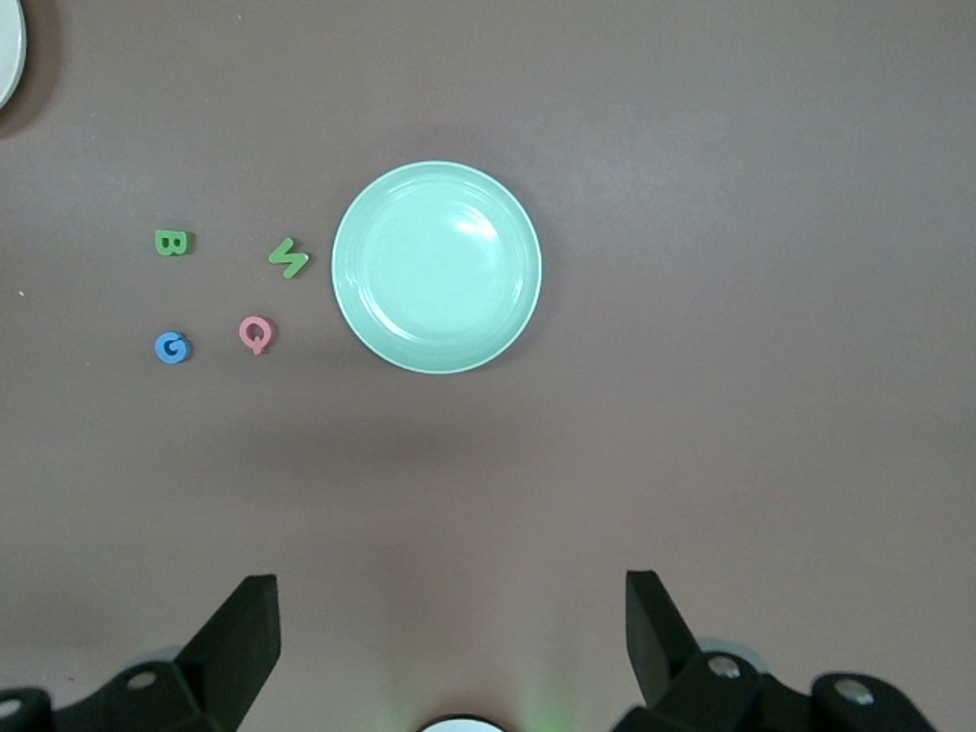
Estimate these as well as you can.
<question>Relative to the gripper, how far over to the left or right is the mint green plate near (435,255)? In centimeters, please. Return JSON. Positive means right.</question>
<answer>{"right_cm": -4}</answer>
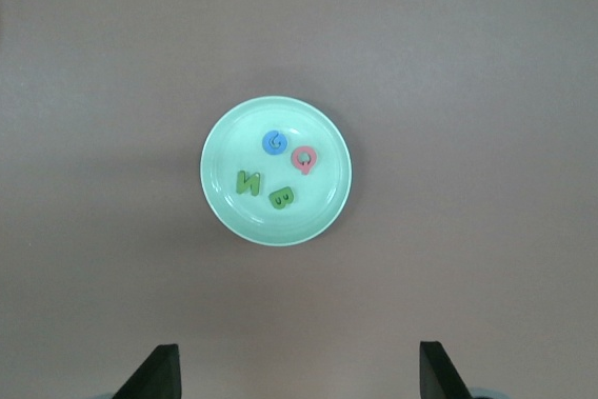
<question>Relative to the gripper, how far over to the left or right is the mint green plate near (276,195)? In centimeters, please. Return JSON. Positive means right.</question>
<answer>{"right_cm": -5}</answer>
